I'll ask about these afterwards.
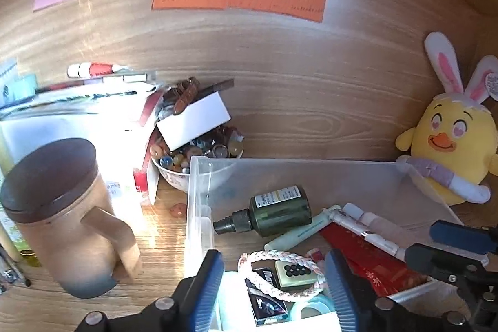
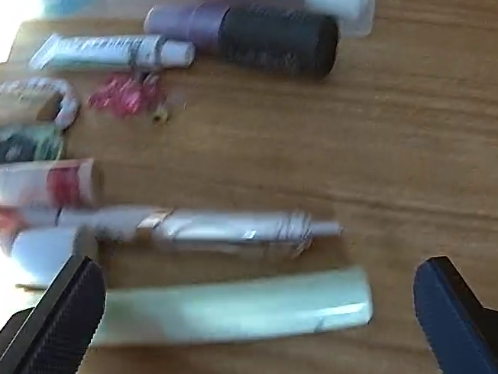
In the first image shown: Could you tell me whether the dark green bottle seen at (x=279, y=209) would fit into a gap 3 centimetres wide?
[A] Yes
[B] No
[B]
